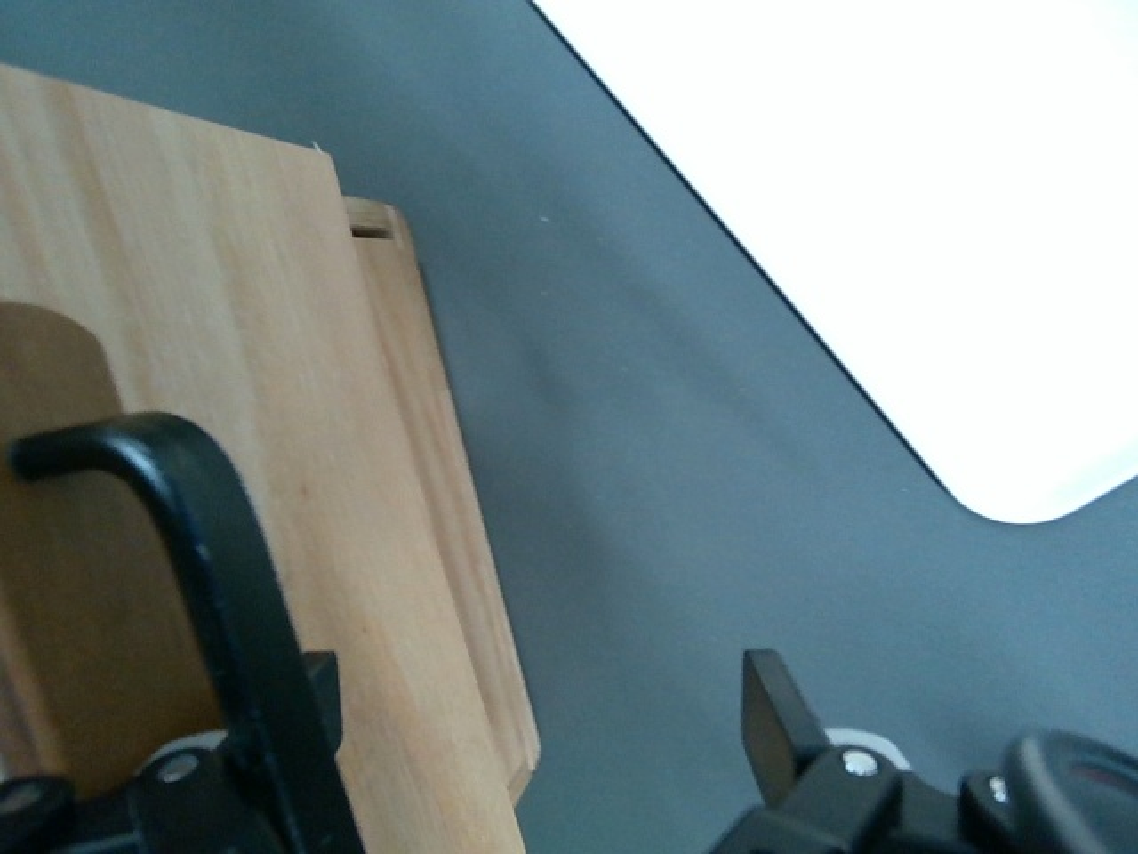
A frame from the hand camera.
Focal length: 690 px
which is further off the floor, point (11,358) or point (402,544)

Point (11,358).

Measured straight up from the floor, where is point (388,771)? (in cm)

22cm.

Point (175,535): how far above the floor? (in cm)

28cm.

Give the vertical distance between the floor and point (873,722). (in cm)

0cm.

